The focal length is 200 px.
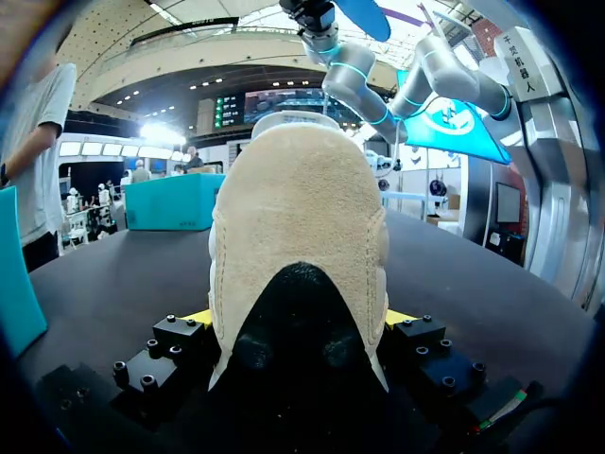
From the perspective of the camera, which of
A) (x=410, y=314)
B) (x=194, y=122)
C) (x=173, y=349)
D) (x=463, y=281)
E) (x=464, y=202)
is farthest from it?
(x=194, y=122)

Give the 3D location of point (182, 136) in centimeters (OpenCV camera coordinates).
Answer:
(-448.7, -363.6, 605.4)

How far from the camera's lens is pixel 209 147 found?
6.433 meters

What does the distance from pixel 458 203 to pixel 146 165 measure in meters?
7.729

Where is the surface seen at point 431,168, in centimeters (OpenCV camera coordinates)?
(254.3, -122.3, 313.9)

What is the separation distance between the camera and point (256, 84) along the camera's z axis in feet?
17.341

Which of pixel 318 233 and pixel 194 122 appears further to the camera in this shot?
pixel 194 122

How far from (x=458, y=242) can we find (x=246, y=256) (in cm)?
46.5

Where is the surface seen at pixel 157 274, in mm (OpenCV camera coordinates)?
(-188, 56, 210)

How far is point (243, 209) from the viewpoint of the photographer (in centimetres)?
6.6

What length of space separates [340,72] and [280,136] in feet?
1.542

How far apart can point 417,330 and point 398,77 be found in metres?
1.709

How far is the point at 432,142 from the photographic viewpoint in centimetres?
111.1

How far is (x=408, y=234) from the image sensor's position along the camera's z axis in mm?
425

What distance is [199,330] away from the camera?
0.227 feet

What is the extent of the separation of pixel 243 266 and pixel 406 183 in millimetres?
4998

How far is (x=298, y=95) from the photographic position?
18.274ft

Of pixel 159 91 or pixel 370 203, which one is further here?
pixel 159 91

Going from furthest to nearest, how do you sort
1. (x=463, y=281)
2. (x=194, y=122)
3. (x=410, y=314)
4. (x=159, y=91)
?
(x=194, y=122)
(x=159, y=91)
(x=463, y=281)
(x=410, y=314)

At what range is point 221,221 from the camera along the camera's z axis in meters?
0.067

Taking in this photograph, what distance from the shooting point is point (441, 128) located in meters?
1.055

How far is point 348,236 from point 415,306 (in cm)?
14.8

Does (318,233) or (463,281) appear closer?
(318,233)
